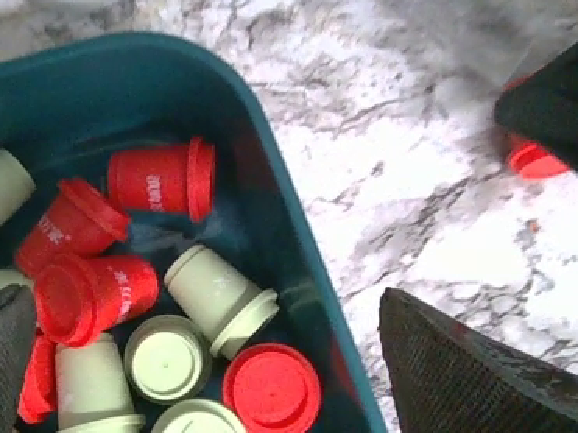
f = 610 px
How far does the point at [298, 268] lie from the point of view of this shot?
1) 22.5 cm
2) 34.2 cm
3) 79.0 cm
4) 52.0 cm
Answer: 1)
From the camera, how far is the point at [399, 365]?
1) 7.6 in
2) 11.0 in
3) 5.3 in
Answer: 3)
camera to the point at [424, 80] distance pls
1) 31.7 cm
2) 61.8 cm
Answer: 1)
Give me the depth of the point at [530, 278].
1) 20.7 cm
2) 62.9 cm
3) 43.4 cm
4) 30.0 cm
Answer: 4)
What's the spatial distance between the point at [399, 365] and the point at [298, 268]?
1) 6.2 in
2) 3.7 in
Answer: 2)
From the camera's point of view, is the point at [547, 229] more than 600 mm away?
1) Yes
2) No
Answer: 2)
